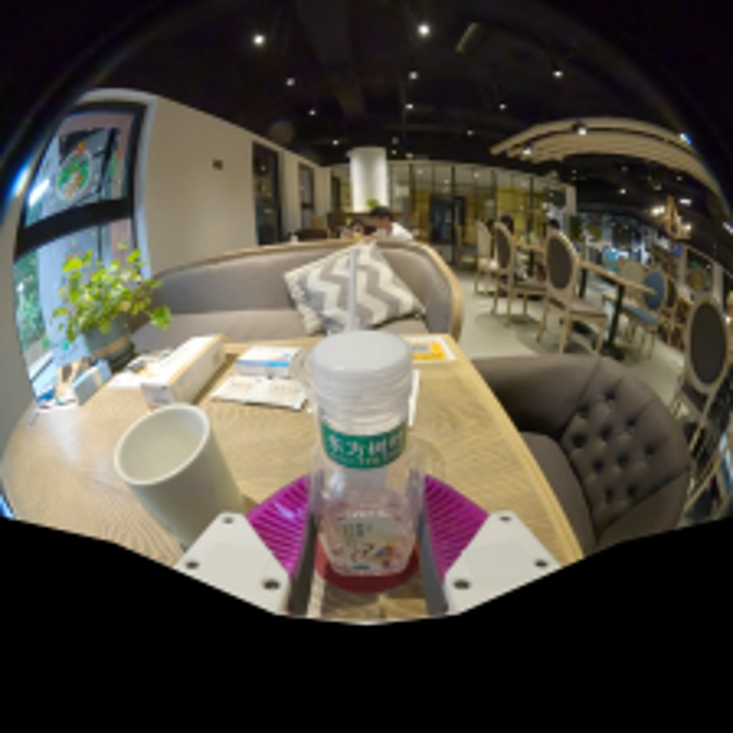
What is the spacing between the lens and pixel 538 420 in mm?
617

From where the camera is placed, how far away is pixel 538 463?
0.55m

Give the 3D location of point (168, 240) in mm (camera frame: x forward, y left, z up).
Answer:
(1586, 1481, 933)

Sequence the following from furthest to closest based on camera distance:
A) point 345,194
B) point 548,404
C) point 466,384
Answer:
point 345,194
point 548,404
point 466,384

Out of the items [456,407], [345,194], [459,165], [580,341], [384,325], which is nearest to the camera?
[456,407]

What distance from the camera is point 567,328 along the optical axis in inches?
70.40

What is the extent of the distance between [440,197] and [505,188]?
5.122ft

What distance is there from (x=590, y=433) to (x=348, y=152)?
5741 mm

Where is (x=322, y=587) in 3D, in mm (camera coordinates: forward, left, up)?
(154, 31, -156)

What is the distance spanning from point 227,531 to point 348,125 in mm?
5380

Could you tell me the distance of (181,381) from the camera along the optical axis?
1.091 feet

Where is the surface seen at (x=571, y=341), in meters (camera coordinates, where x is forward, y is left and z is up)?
(2.177, -1.916, 0.222)

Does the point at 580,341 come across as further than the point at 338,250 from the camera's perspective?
Yes

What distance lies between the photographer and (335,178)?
5.28 metres

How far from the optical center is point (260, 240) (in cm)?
354.0

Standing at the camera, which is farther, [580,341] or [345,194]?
[345,194]

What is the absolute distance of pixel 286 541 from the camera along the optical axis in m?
0.09

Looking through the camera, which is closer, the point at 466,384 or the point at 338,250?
the point at 466,384

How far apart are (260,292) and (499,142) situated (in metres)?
5.49

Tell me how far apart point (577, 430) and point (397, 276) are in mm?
972

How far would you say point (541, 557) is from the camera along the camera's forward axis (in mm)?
64

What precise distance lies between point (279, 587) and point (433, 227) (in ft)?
20.67

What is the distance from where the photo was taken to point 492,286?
151.95 inches
